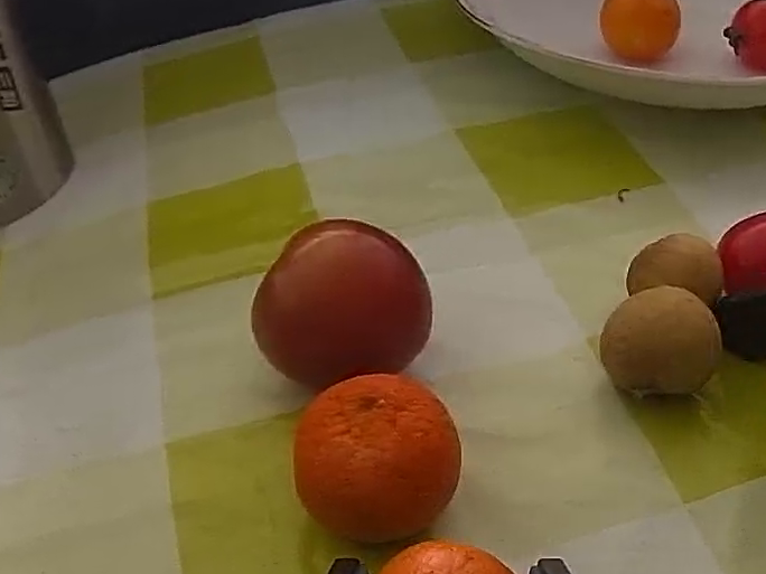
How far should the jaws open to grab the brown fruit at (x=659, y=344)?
Approximately 0.030 meters
